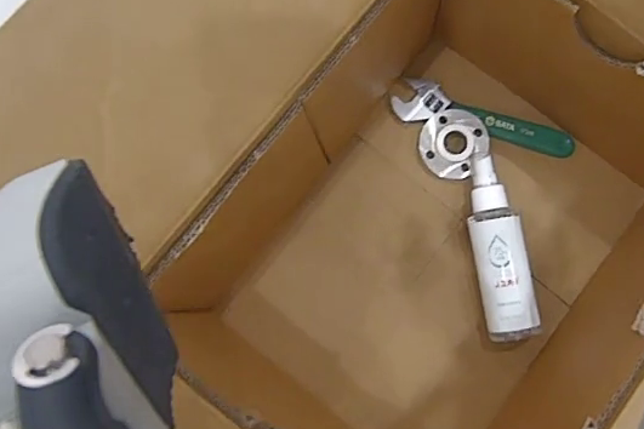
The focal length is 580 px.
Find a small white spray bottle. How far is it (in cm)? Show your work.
Position in the image: (495, 228)
Endpoints: (481, 155), (516, 341)
Apparent size = √((516 − 481)² + (341 − 155)²) = 189 px
True size ≈ 13.7 cm
Depth = focal length × true size / apparent size = 580 × 13.7 / 189 = 42.0 cm
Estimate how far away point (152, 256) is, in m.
0.287
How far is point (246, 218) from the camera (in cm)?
36.0
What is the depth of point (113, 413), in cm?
7.6
